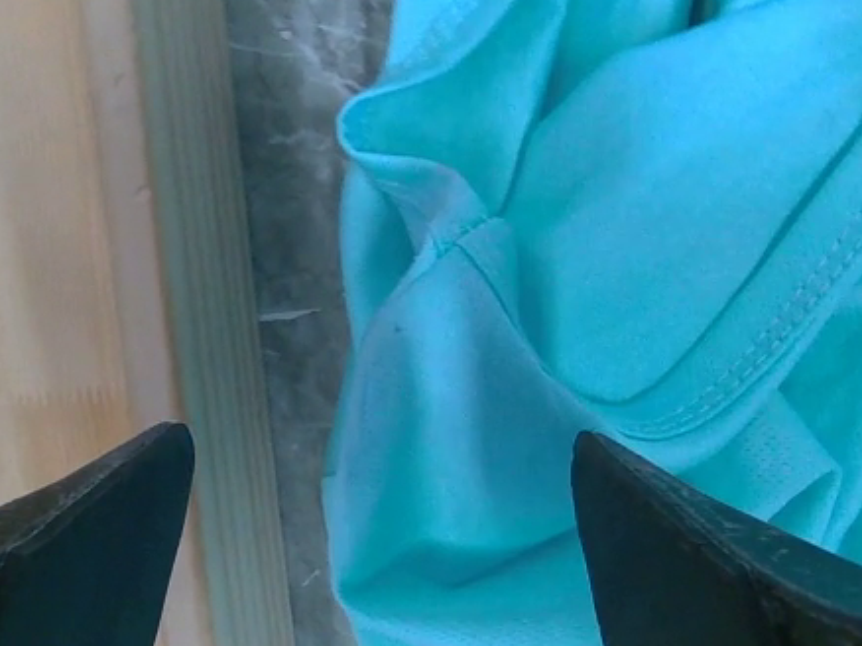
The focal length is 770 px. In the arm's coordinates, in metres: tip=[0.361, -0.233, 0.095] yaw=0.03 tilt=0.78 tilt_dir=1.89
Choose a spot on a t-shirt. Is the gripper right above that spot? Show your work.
T-shirt: pixel (679, 142)
Going straight down, the gripper lands at: (417, 431)
Error right in the image ≈ 0.052 m
Error up in the image ≈ 0.059 m
Image right, in the arm's axes = (cos(yaw), sin(yaw)) = (cos(0.03), sin(0.03)) = (1.000, 0.030)
Image up, in the arm's axes = (-sin(yaw), cos(yaw)) = (-0.030, 1.000)
Move = error right · image right + error up · image up = 0.052 · (1.000, 0.030) + 0.059 · (-0.030, 1.000) = (0.050, 0.061) m
New position = tip + move = (0.361, -0.233) + (0.050, 0.061) = (0.411, -0.172) m
Distance to move = √(0.050² + 0.061²) = 0.079 m
Lined up (within 0.02 m)? 0.079 ≥ 0.02, so no
